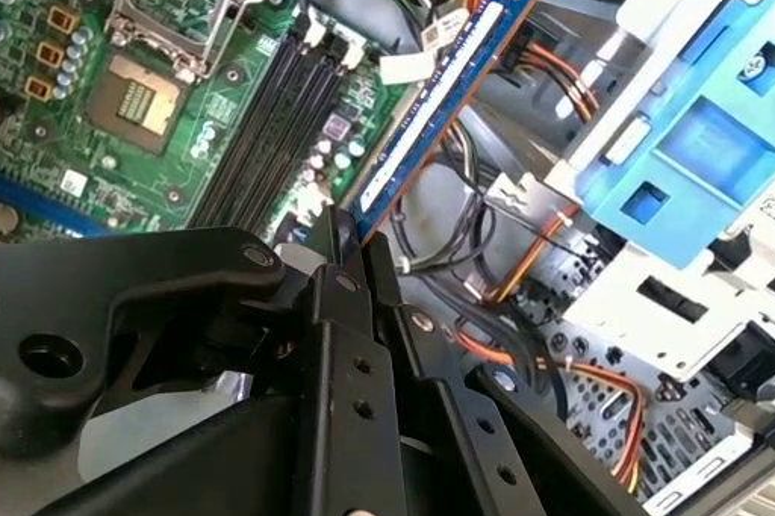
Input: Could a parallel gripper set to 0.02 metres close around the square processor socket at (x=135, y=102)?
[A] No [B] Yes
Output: [A] No
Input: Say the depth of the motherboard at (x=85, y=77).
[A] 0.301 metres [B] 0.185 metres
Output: [A] 0.301 metres
